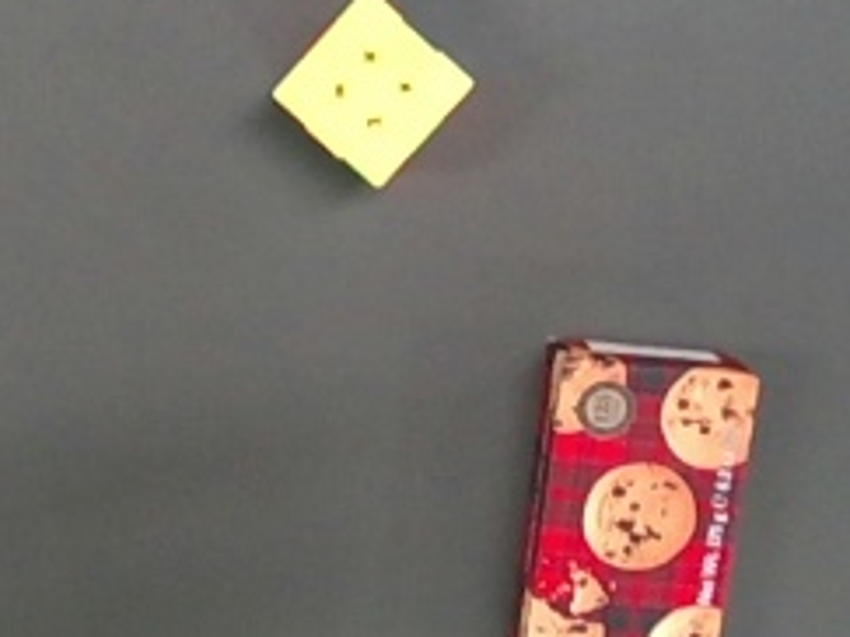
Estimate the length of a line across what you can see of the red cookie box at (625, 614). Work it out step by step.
Actual size ≈ 8.8 cm
Edge pixels: (521, 600), (722, 627)
Size in the image = √((722 − 521)² + (627 − 600)²) = 203 px
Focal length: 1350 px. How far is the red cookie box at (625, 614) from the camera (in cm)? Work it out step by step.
Depth = focal length × actual size ÷ size in the image = 1350 × 8.8 ÷ 203 = 58.5 cm
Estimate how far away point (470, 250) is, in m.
0.591
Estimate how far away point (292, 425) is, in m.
0.603
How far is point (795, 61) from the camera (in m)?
0.580
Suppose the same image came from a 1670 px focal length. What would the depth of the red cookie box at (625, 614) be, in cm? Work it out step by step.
Depth = focal length × actual size ÷ size in the image = 1670 × 8.8 ÷ 203 = 72.4 cm
